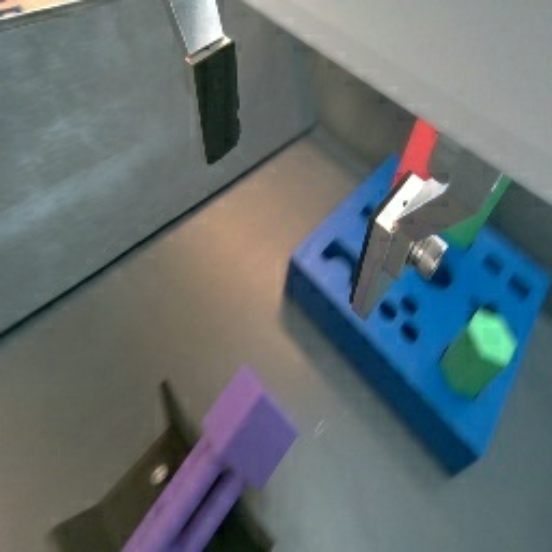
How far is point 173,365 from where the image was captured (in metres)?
0.348

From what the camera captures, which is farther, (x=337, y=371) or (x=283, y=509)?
(x=337, y=371)

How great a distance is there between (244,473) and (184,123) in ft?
1.147

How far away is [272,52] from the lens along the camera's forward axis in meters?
0.536

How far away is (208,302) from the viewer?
1.279 feet

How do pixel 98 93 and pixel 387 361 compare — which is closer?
pixel 387 361

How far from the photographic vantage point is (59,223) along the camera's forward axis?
0.362 metres

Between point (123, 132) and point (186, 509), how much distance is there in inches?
13.01

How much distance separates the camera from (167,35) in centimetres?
43.6

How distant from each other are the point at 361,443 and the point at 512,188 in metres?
0.321

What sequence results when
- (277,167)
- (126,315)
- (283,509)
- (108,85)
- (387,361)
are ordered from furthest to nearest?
(277,167), (108,85), (126,315), (387,361), (283,509)

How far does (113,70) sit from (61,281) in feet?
0.641

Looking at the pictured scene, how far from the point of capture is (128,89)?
406mm

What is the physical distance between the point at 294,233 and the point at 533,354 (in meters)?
0.320

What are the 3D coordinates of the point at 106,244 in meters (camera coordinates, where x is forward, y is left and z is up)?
(0.389, 0.189, 0.027)

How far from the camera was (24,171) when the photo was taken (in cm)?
34.6

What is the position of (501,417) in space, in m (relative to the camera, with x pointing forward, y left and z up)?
(0.367, -0.256, -0.117)

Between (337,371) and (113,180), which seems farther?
(113,180)

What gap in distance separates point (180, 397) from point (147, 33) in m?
0.339

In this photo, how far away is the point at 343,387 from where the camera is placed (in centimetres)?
36.1

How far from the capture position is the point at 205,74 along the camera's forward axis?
0.426ft

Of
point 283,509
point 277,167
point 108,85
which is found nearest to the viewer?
point 283,509

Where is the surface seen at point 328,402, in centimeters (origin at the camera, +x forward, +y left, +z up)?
(35.0, -6.2, -9.9)
